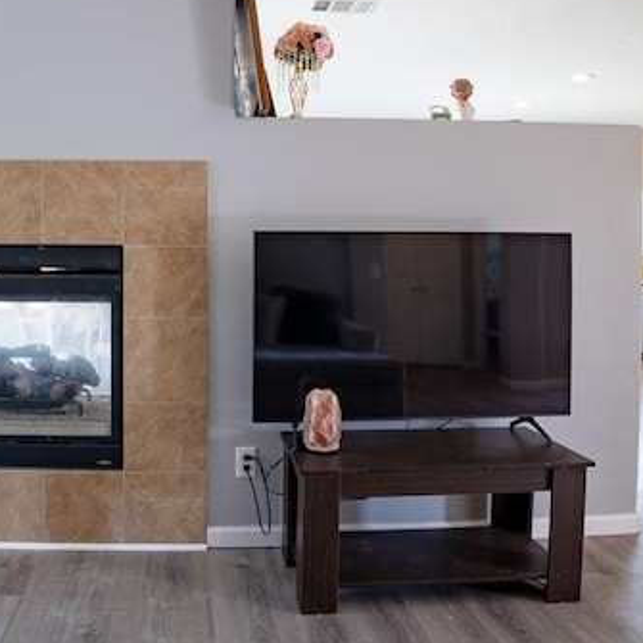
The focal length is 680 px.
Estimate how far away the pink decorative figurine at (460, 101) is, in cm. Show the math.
Edges: (461, 77), (462, 120)
True span ≈ 20.1 cm
Span in the image = sqrt((462 - 461)^2 + (120 - 77)^2) = 43 px
Distance = focal length * true span / span in the image = 680 * 20.1 / 43 = 317.9 cm
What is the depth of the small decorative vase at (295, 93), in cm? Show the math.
Edges: (296, 60), (296, 118)
True span ≈ 24.9 cm
Span in the image = 118 - 60 = 58 px
Distance = focal length * true span / span in the image = 680 * 24.9 / 58 = 291.9 cm
